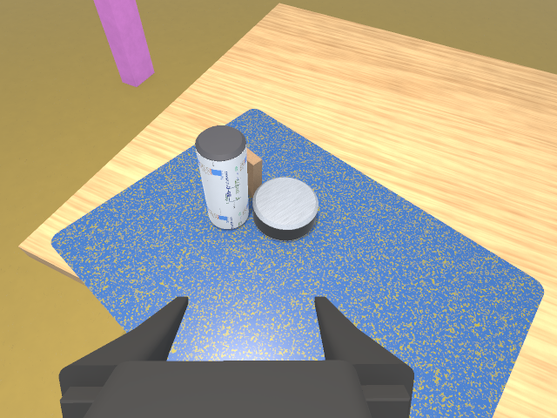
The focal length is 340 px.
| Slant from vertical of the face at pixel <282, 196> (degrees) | 90 |
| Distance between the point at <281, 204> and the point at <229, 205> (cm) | 6.9 |
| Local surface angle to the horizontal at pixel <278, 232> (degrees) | 89 |
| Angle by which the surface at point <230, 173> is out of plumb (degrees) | 0 |
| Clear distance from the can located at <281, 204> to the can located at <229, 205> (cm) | 0.5 |
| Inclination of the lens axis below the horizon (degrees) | 53 |
